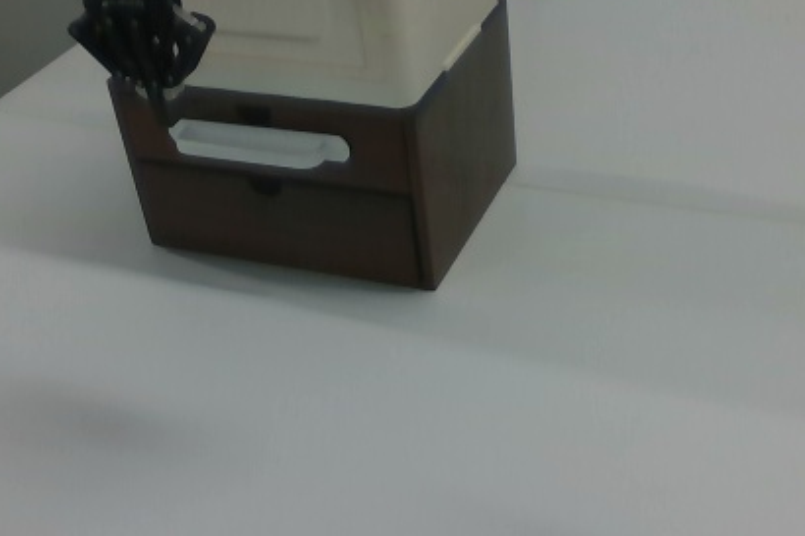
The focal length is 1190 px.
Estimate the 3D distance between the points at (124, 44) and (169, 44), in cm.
3.6
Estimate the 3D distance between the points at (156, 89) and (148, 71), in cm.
1.9
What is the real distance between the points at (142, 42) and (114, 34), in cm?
2.4
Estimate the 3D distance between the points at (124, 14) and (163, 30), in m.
0.034
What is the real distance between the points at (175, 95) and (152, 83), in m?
0.022
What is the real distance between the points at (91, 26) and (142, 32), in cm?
6.6
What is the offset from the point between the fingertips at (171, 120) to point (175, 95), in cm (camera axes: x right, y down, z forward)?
0.7, -1.9, -2.2
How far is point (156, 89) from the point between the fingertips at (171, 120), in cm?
3.7
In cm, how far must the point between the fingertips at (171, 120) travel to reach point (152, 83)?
4.5
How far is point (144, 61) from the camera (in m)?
0.926
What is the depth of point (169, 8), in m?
0.893
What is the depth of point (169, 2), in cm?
89.8
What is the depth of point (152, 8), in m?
0.896
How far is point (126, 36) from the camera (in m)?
0.926
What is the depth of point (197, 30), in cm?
89.4
